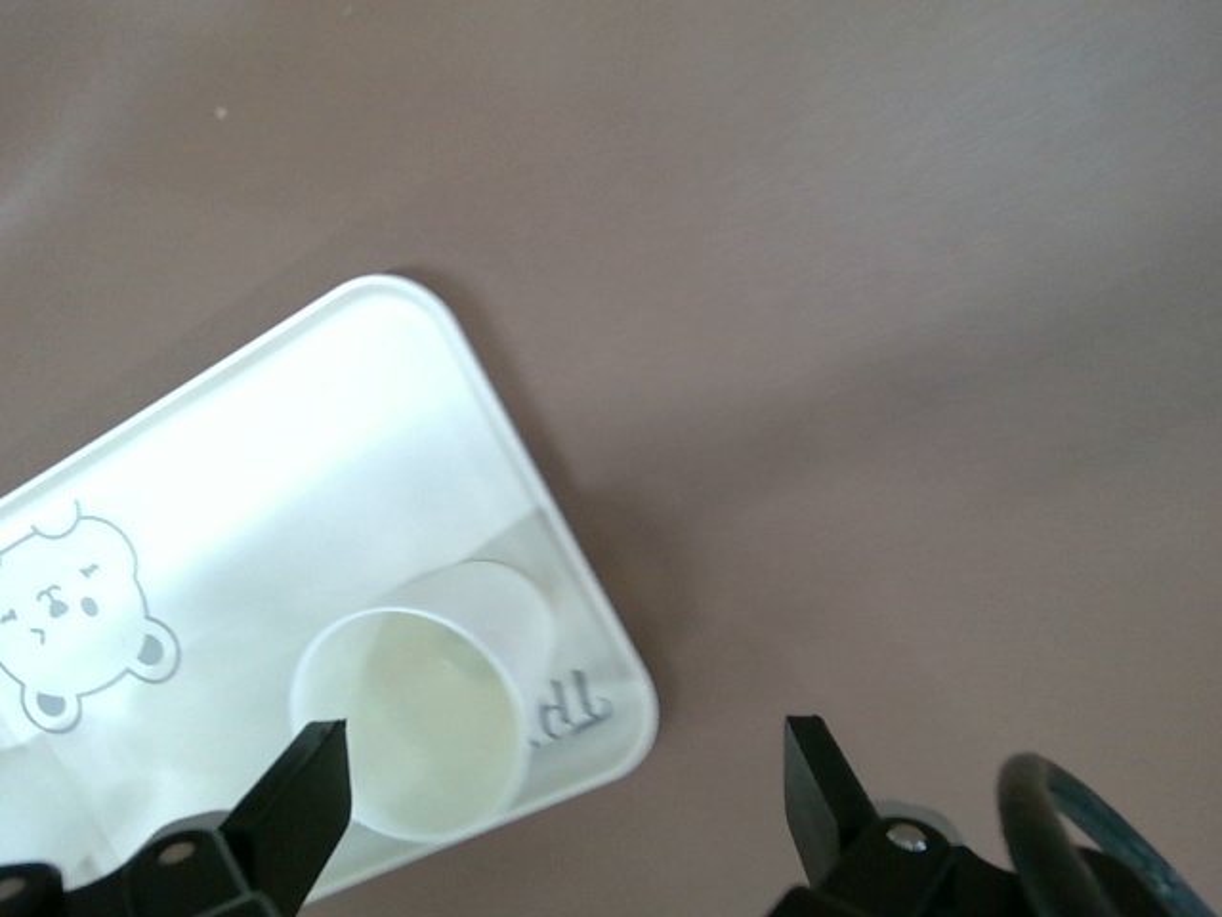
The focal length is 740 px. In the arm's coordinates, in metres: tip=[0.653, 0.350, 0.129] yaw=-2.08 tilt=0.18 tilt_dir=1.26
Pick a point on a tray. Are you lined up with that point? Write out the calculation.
Tray: at (346, 459)
Where the gripper would land: (645, 561)
Offset right in the image ≈ -0.120 m
Offset up in the image ≈ 0.041 m
Image right, in the arm's axes = (cos(yaw), sin(yaw)) = (cos(-2.08), sin(-2.08)) = (-0.487, -0.873)
Image up, in the arm's axes = (-sin(yaw), cos(yaw)) = (0.873, -0.487)
Move = offset right × image right + offset up × image up = -0.120 × (-0.487, -0.873) + 0.041 × (0.873, -0.487) = (0.094, 0.085) m
New position = tip + move = (0.653, 0.350) + (0.094, 0.085) = (0.747, 0.435) m
Length of the move = √(0.094² + 0.085²) = 0.127 m
Lined up (within 0.02 m)? 0.127 ≥ 0.02, so no
